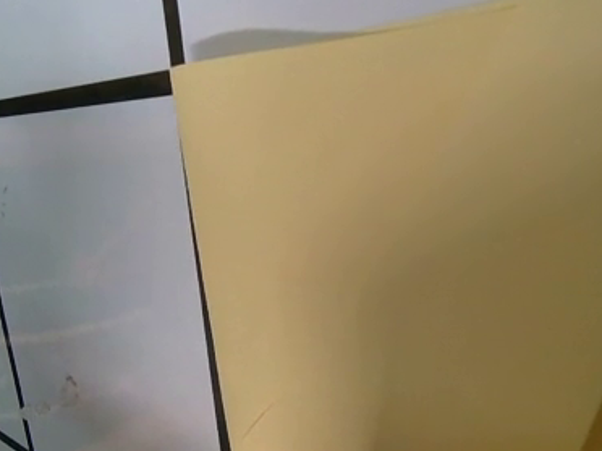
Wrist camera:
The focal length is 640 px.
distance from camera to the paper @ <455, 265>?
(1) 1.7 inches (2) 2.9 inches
(2) 2.9 inches
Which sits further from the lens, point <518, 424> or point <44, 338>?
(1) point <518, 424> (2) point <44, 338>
(2) point <44, 338>
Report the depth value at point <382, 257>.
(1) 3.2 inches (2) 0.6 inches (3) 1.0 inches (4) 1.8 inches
(1) 3.2 inches
